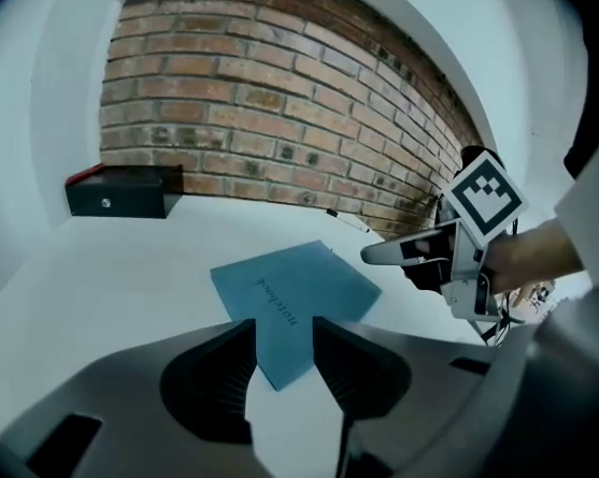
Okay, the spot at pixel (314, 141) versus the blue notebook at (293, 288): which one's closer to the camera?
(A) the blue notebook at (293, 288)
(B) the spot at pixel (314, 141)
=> (A)
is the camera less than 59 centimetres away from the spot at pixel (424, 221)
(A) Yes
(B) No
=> (B)
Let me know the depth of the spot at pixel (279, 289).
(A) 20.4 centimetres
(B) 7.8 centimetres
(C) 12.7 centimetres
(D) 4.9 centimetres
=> (A)
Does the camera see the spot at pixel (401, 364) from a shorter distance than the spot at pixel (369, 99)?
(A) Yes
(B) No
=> (A)
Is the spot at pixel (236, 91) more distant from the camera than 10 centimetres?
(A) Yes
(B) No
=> (A)
